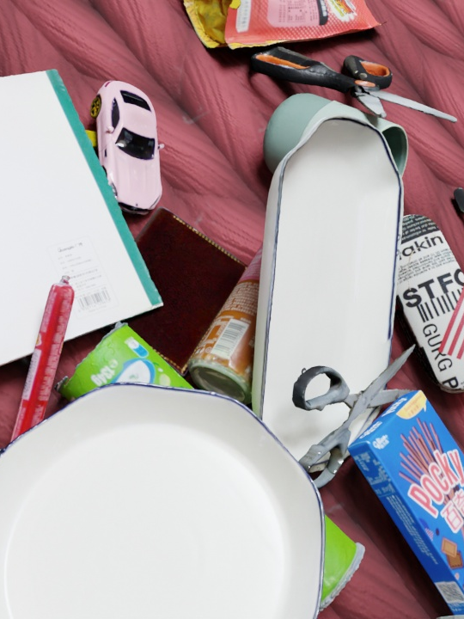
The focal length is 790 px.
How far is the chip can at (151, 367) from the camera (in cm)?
55.6
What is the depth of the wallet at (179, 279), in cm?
63.5
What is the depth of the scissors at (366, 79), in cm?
72.5
